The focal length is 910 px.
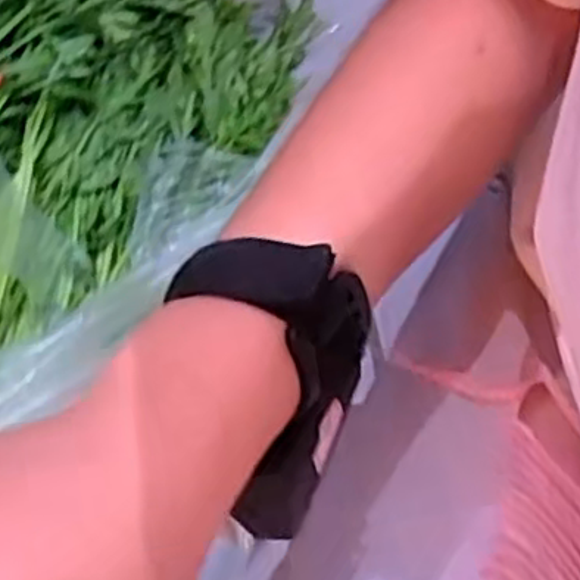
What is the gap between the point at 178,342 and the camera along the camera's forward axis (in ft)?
0.87

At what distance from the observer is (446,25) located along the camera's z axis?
0.32 meters

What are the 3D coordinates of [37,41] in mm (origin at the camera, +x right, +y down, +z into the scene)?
(-227, -223, 785)

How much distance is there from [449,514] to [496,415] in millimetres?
43

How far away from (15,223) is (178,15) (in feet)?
0.89

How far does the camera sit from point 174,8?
86.8cm

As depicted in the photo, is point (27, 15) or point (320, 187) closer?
point (320, 187)

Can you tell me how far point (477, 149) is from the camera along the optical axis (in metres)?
0.32

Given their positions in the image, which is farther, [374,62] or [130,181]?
[130,181]

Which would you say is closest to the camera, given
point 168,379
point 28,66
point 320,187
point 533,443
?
point 168,379

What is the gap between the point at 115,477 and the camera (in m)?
0.22

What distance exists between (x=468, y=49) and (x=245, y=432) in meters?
0.15

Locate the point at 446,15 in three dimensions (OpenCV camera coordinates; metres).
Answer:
(0.056, -0.098, 0.324)

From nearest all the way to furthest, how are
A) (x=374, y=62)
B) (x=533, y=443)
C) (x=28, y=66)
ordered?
(x=374, y=62), (x=533, y=443), (x=28, y=66)

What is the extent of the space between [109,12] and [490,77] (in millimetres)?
558

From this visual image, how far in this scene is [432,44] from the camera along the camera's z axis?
323mm

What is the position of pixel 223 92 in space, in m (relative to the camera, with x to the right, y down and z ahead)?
(-0.062, -0.185, 0.837)

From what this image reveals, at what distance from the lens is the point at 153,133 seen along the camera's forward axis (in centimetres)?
82.9

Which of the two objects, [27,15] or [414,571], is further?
[27,15]

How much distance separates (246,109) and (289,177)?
55.1cm

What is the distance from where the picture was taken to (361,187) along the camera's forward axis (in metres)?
0.30

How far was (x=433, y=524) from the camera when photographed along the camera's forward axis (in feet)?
1.14

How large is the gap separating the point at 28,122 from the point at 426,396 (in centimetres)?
52.6
